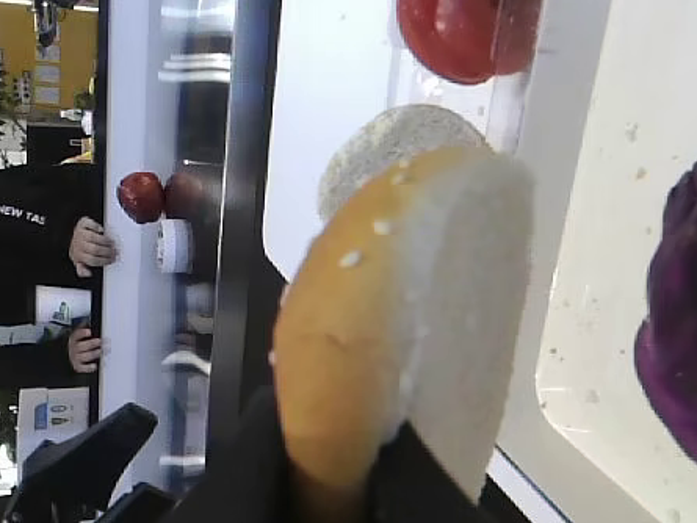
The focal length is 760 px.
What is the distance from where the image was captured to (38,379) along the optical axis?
1762 millimetres

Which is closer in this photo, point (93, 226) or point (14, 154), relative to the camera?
point (93, 226)

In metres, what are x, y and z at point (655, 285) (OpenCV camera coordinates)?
(0.080, 0.006, 0.202)

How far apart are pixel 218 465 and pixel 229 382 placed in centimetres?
84.1

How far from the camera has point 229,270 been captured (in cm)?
86.3

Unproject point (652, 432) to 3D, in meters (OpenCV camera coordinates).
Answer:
(0.108, 0.061, 0.279)

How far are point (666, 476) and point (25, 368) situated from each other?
5.585ft

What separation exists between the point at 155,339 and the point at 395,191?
1.594 metres

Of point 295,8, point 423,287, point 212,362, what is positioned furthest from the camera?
point 212,362

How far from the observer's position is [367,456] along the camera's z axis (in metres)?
0.090

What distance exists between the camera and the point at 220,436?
0.936 metres

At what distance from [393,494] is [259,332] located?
2.518ft

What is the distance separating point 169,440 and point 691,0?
5.138ft

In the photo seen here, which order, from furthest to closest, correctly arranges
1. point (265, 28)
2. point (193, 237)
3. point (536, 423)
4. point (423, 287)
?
point (193, 237)
point (265, 28)
point (536, 423)
point (423, 287)

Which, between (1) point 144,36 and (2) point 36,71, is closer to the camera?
(1) point 144,36

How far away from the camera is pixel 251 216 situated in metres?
0.839

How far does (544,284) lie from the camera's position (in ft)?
1.087

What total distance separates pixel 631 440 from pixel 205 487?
9.38 inches

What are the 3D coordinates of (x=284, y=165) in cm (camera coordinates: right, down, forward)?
(-6.0, -9.1, 71.4)

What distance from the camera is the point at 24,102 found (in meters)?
5.372

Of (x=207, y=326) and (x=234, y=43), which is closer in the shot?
(x=234, y=43)

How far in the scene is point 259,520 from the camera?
81 millimetres

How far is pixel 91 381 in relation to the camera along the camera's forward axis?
1.719m
